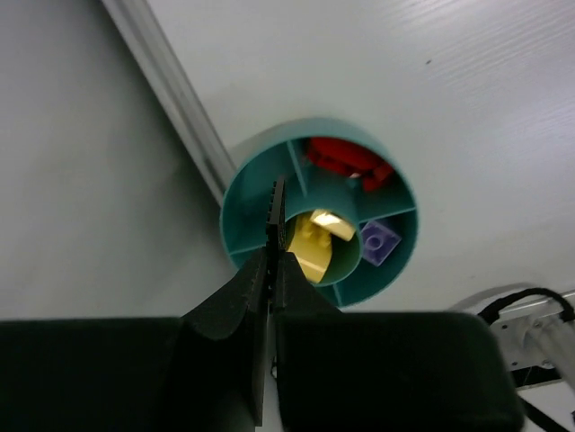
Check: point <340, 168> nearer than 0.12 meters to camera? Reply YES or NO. NO.
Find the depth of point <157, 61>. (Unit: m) ~0.342 meters.
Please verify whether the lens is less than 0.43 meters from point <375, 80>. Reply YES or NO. YES.
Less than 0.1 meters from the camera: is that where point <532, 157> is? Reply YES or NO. NO.
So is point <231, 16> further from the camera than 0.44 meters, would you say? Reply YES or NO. NO.
